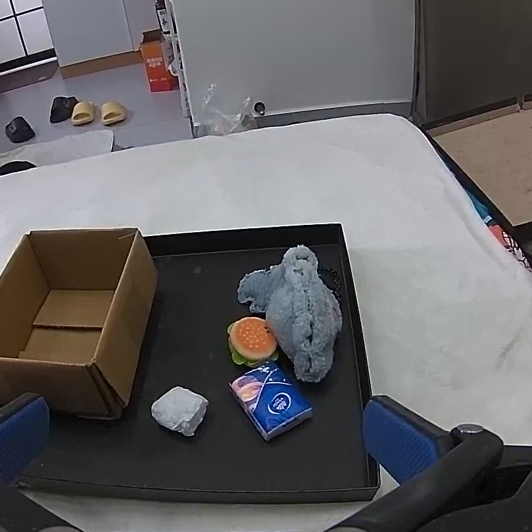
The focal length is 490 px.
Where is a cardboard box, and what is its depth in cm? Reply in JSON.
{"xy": [60, 325], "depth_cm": 58.6}
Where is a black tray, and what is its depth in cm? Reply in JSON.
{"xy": [320, 461], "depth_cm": 42.3}
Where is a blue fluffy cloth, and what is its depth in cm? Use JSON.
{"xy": [302, 310], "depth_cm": 46.5}
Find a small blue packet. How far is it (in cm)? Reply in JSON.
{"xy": [265, 393], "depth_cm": 46.4}
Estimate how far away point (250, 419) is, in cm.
46.4
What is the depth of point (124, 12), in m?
2.585
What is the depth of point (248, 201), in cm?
75.5
